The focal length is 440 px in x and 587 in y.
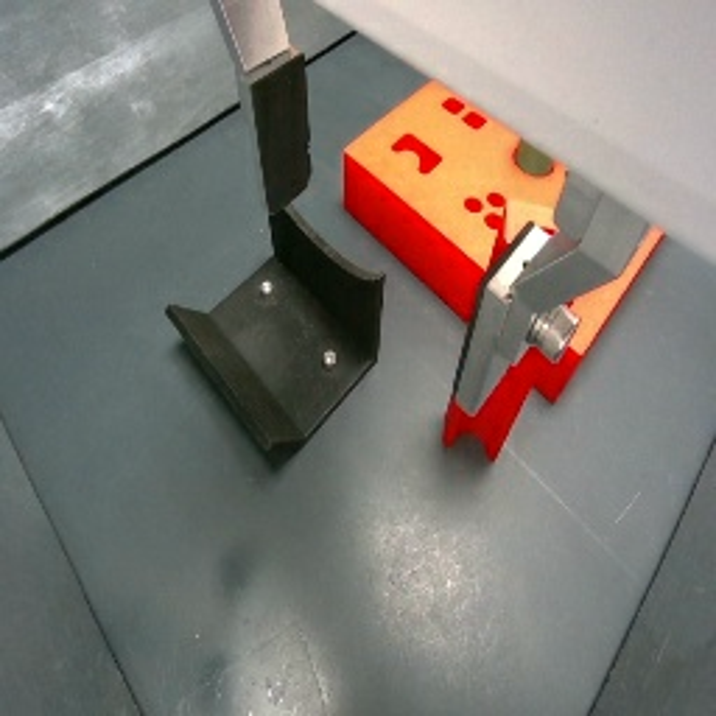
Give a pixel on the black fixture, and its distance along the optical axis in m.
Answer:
(281, 351), 0.339 m

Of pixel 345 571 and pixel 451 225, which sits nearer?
pixel 345 571

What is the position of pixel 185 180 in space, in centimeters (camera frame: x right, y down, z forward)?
(-16.4, -13.4, 43.6)

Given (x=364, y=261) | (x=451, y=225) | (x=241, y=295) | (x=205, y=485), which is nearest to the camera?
(x=205, y=485)

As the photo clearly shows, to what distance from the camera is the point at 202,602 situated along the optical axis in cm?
26.7

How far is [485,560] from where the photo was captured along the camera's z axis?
0.915 ft

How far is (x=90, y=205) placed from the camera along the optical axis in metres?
0.419

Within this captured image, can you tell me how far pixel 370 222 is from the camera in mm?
399

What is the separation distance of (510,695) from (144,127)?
0.478 m

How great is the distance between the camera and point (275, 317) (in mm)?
353

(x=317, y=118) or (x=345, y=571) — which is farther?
(x=317, y=118)

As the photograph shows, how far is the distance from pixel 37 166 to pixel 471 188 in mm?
387

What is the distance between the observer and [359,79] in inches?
20.38

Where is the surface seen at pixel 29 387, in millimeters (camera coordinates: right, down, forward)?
(-245, 17, 331)

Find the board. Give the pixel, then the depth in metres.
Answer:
[462,211], 0.346 metres

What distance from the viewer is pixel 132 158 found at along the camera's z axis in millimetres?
432

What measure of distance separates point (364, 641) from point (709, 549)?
0.697 feet

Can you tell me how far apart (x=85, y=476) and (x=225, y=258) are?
173 millimetres

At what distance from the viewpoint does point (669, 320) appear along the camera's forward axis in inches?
14.36
